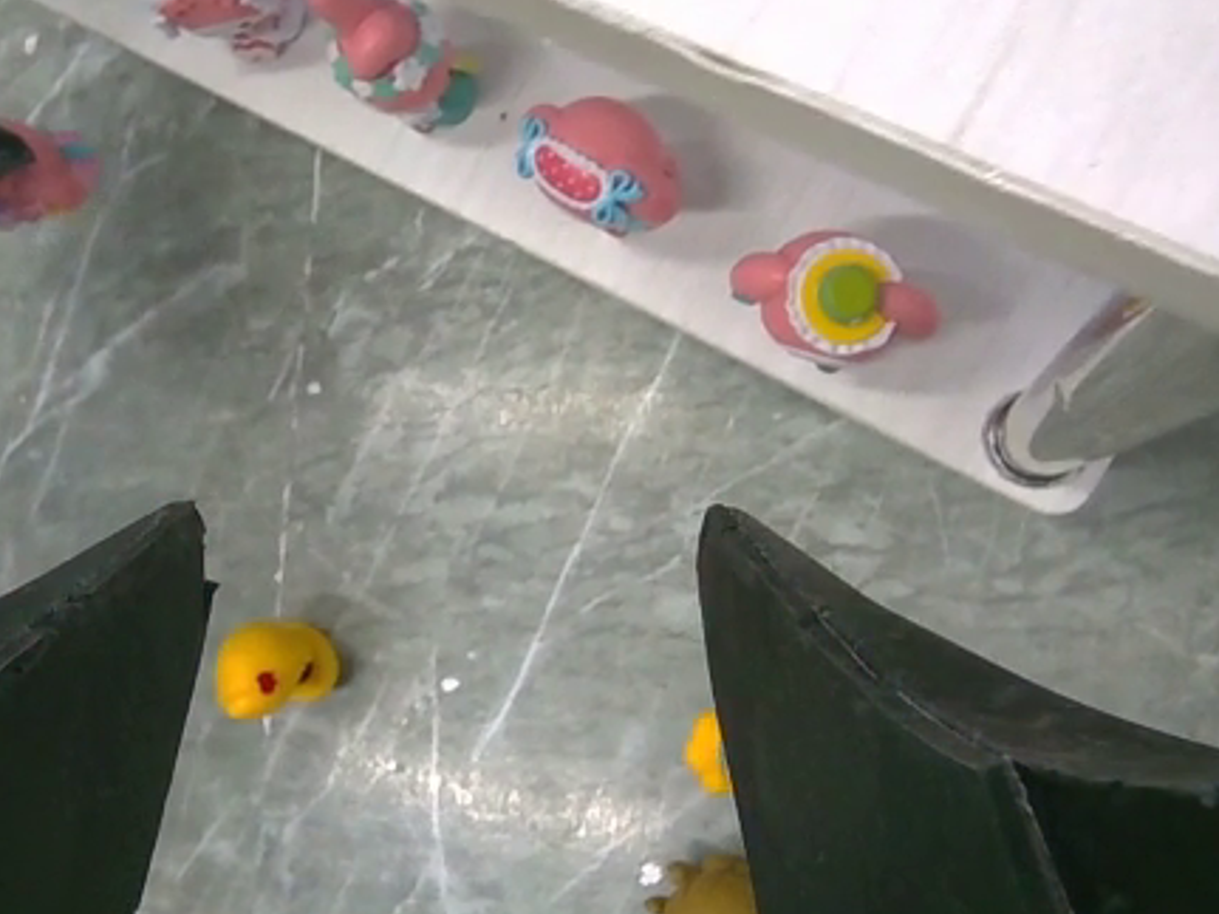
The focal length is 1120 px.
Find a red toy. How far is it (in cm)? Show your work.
Location: (589, 154)
Endpoints: (540, 108), (665, 219)
Size in the image = √((665 - 540)² + (219 - 108)²) = 167 px
Physical size ≈ 5.3 cm
Distance = focal length · physical size / size in the image = 1120 · 5.3 / 167 = 35.5 cm
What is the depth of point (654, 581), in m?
0.439
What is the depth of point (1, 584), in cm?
54.8
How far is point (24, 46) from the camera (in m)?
0.585
